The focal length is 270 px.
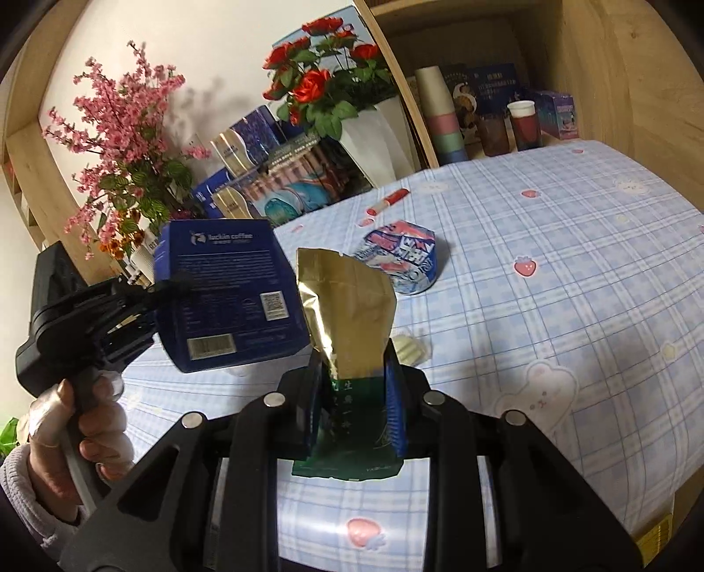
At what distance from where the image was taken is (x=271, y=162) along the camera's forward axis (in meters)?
0.716

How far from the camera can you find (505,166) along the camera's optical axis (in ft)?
1.335

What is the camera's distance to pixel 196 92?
726 millimetres

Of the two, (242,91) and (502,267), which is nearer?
(502,267)

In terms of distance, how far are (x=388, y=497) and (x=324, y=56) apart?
0.704 m

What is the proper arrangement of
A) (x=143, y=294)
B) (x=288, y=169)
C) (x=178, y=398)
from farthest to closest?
(x=288, y=169), (x=178, y=398), (x=143, y=294)

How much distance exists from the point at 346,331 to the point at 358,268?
2.8 centimetres

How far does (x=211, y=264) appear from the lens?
0.216m

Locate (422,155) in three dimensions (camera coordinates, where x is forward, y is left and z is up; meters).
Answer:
(0.550, -0.156, 0.286)

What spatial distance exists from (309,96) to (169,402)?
0.553m

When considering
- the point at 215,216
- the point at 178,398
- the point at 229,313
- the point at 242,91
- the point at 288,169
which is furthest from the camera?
the point at 215,216

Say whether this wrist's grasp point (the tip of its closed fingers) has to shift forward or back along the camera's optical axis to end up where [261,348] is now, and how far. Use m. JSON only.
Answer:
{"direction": "forward", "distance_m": 0.084}

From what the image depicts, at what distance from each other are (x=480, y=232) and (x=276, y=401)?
0.311m

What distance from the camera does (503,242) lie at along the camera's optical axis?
27.7 cm

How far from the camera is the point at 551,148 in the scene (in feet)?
1.292

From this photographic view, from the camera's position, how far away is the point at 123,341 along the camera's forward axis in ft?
0.563

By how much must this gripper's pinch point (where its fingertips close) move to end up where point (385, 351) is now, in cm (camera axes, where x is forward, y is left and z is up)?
(-2.4, -1.2, 0.9)

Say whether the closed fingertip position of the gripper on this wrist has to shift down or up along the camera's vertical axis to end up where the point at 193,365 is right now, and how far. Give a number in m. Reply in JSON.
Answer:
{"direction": "down", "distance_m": 0.028}

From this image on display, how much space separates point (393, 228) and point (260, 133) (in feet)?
1.955

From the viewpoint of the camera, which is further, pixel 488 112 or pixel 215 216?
pixel 215 216

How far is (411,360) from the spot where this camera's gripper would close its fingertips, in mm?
102

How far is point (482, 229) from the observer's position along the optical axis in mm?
311

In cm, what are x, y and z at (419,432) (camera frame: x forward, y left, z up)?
(6.6, -1.9, -4.2)

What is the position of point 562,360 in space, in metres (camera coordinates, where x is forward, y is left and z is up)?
(0.156, -0.161, -0.060)

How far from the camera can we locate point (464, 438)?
0.057m

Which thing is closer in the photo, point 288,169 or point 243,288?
point 243,288

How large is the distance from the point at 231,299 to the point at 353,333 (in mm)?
154
